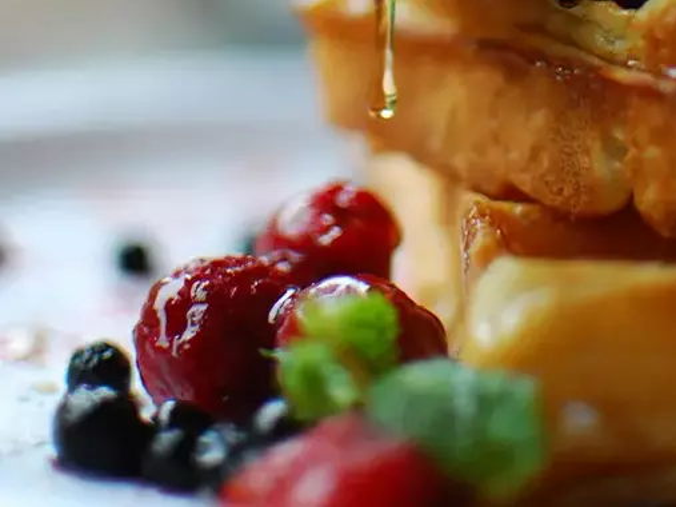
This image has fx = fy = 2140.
How far is it from the mint sprig @ (466, 422) over to the dark blueberry @ (99, 432)? Give it in inches. Format: JSON
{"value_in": 2.6}
Compare the strawberry @ (339, 470) with the dark blueberry @ (99, 432): which one is closer to the camera? Format: JSON
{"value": "strawberry"}
Can you estimate how wide the dark blueberry @ (99, 432) actually is? Give it in inches. Format: JSON
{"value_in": 0.5}
